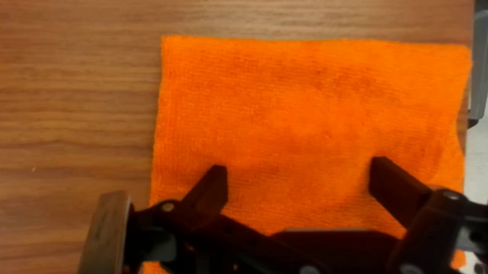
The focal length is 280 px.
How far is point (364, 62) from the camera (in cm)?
14.9
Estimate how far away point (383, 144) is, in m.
0.157
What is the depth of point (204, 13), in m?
0.146
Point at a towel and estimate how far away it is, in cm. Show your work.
Position in the image: (305, 95)
Edges: (154, 132), (460, 141)
Span in the image = √((460 − 154)² + (141 − 132)²) = 306 px
Physical span ≈ 17.0 cm
Distance from the camera = focal length × physical span ÷ span in the image = 280 × 17.0 ÷ 306 = 15.6 cm
